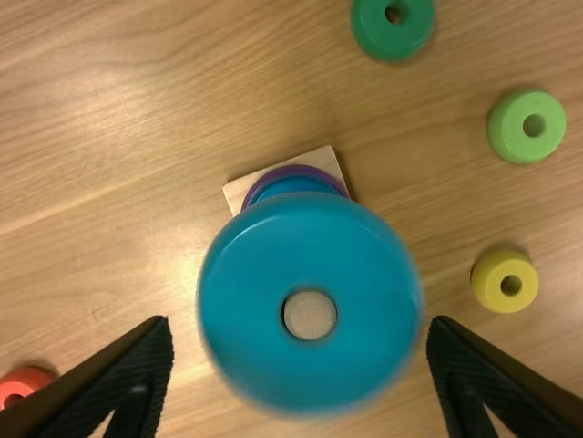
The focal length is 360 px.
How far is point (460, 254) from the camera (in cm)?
28.8
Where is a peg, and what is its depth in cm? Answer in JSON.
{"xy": [309, 315], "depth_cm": 9.9}
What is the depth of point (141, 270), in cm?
28.0
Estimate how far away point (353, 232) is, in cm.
10.0
